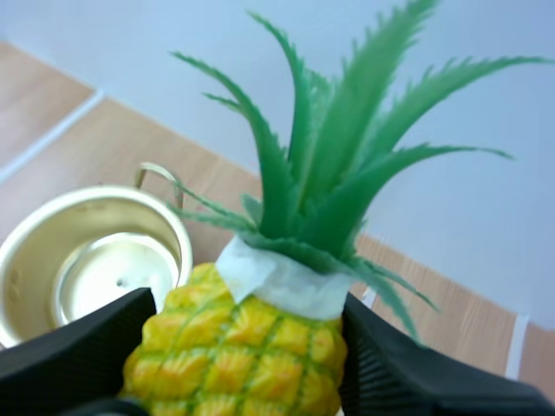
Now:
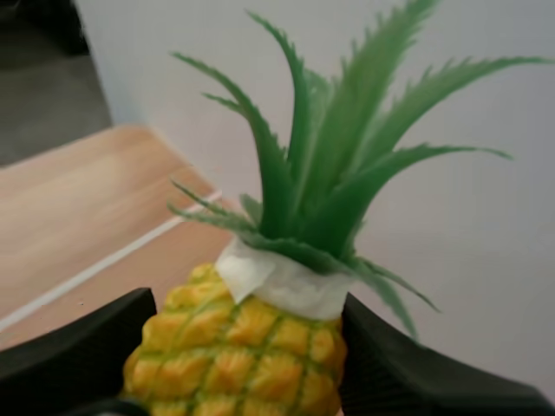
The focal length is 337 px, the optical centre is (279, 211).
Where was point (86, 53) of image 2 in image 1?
out of view
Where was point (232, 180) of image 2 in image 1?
[107, 72]
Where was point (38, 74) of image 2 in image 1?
out of view
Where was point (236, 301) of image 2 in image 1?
moved
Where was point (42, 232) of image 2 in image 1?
out of view
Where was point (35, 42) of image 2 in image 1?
out of view
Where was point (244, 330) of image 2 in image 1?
moved
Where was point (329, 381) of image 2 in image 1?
on the gripper
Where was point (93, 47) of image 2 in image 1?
out of view
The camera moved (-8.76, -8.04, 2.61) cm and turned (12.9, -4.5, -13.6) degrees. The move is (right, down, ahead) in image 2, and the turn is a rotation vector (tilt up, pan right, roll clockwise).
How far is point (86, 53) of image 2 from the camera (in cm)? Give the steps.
Match in image 1: out of view, so can't triangulate
Depth by eye ≈ 184.5 cm
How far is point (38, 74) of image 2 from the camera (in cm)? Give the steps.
Match in image 1: out of view, so can't triangulate
Depth by eye ≈ 168.7 cm
